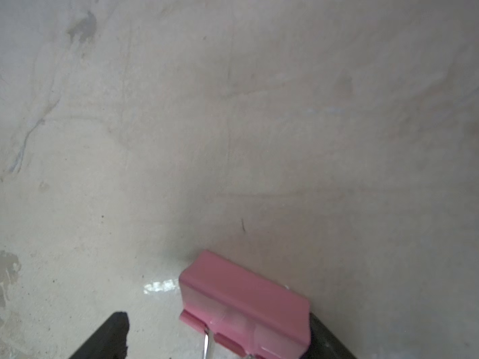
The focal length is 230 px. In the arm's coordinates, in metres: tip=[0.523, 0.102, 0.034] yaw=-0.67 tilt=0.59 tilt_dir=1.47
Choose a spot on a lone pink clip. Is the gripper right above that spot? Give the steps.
Lone pink clip: pixel (245, 306)
Going straight down, the gripper lands at: (217, 323)
Error right in the image ≈ 0.014 m
Error up in the image ≈ 0.011 m
Image right, in the arm's axes = (cos(yaw), sin(yaw)) = (cos(-0.67), sin(-0.67)) = (0.784, -0.621)
Image up, in the arm's axes = (-sin(yaw), cos(yaw)) = (0.621, 0.784)
Move = error right × image right + error up × image up = 0.014 × (0.784, -0.621) + 0.011 × (0.621, 0.784) = (0.018, 0.000) m
New position = tip + move = (0.523, 0.102) + (0.018, 0.000) = (0.541, 0.102) m
Length of the move = √(0.018² + 0.000²) = 0.018 m
Lined up (within 0.02 m)? 0.018 < 0.02, so yes
